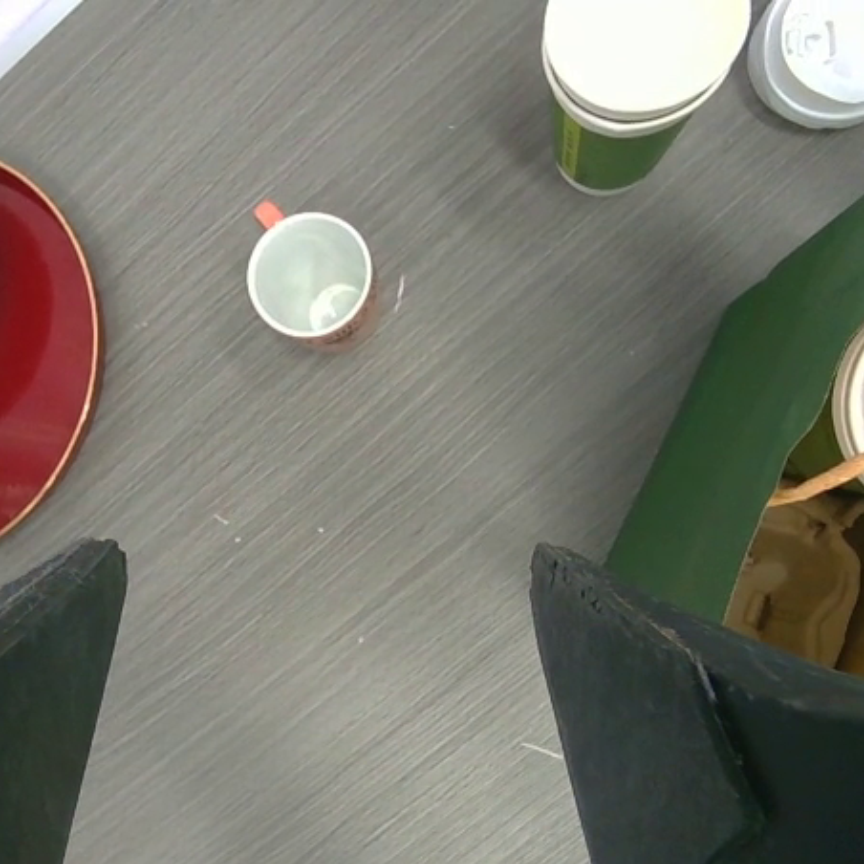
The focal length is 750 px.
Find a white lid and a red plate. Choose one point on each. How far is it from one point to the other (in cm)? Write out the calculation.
White lid: pixel (631, 58), depth ≈ 33.8 cm
Red plate: pixel (10, 410), depth ≈ 52.8 cm
Offset in the image plane ≈ 39.4 cm
Depth offset = 52.8 − 33.8 = 19.0 cm
Total distance = √(offset in the image plane² + depth offset²) = √(39.4² + 19.0²) = 43.7 cm
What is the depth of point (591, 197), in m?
0.462
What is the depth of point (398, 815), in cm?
45.8
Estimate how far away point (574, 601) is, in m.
0.123
